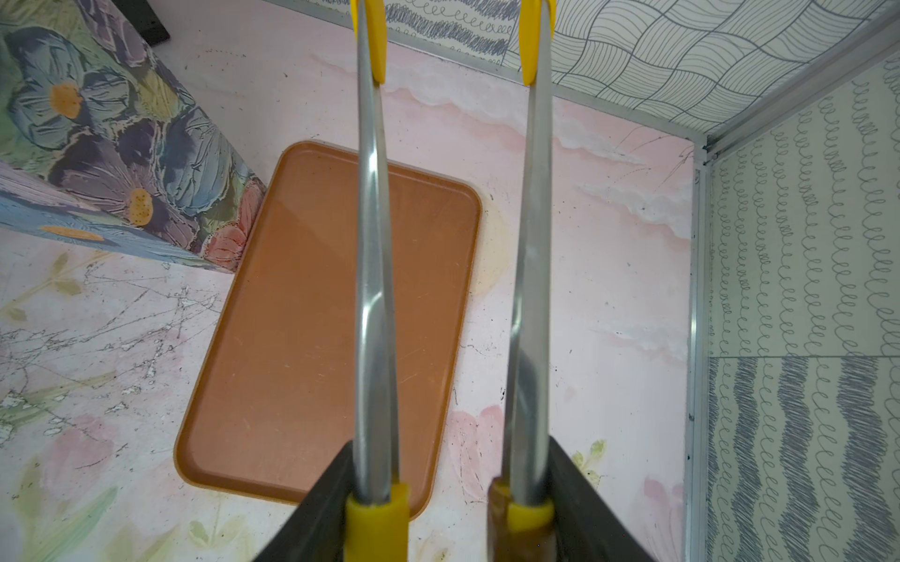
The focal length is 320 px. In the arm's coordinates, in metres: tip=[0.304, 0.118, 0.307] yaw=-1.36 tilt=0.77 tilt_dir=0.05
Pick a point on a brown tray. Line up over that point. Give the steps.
Brown tray: pixel (267, 426)
Where the gripper would land: (409, 396)
Gap right in the picture ≈ -0.152 m
Gap up in the picture ≈ -0.029 m
Picture right, in the arm's axes = (cos(yaw), sin(yaw)) = (cos(-1.36), sin(-1.36)) = (0.209, -0.978)
Picture up, in the arm's axes = (-sin(yaw), cos(yaw)) = (0.978, 0.209)
Move = gap right × picture right + gap up × picture up = -0.152 × (0.209, -0.978) + (-0.029) × (0.978, 0.209) = (-0.060, 0.143) m
Target = tip + move = (0.304, 0.118) + (-0.060, 0.143) = (0.244, 0.261) m
Length of the move = √((-0.060)² + 0.143²) = 0.155 m
Lined up already (within 0.02 m)? 0.155 ≥ 0.02, so no
